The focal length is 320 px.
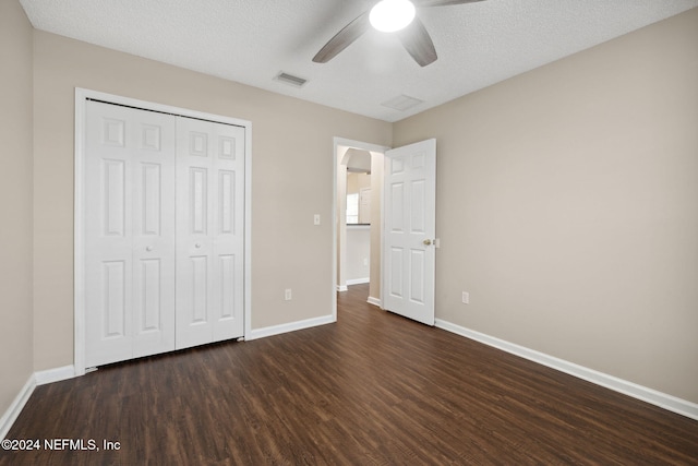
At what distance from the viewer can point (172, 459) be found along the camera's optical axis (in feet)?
5.26

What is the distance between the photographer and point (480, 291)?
10.8 feet

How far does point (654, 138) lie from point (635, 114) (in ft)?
0.72

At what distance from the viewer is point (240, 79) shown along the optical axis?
3.11m

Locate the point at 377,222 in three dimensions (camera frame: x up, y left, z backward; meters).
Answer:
(0.16, -0.41, -4.61)

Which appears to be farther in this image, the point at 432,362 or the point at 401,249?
the point at 401,249

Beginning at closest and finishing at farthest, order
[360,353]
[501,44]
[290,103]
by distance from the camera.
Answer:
[501,44], [360,353], [290,103]

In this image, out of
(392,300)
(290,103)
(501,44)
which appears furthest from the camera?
(392,300)

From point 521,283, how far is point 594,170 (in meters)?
1.10

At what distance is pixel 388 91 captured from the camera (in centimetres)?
334

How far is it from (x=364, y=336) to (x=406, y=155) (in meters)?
2.21

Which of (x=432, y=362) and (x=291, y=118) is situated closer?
(x=432, y=362)

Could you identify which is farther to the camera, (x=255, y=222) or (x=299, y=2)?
(x=255, y=222)

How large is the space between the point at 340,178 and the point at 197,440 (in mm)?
4391

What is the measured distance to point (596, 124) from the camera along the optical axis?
2.47 m

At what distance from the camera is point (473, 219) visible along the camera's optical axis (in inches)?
133

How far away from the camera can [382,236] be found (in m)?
4.43

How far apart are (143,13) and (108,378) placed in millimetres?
2607

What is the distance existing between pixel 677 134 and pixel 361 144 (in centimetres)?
284

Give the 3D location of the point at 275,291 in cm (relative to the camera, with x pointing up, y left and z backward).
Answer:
(-63, 79, -344)

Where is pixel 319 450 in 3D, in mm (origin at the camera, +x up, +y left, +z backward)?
(-1144, 158, -1695)

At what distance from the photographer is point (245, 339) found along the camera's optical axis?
3.23 metres

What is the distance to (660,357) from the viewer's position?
7.13ft
